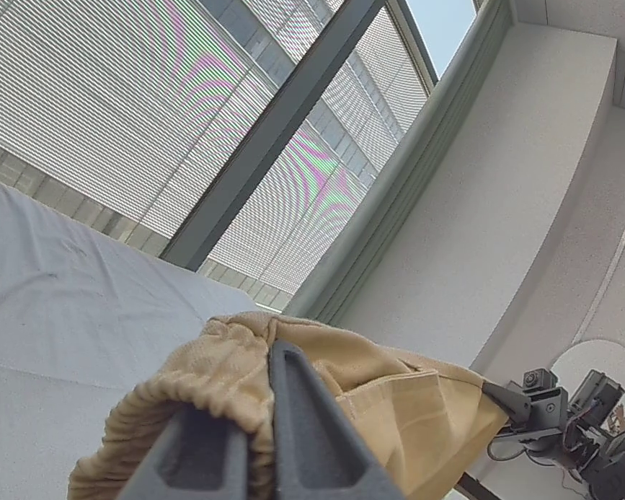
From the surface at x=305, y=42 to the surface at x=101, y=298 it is 1.34 m.
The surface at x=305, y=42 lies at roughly 1.48 m from the camera.
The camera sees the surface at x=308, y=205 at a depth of 1.87 m.
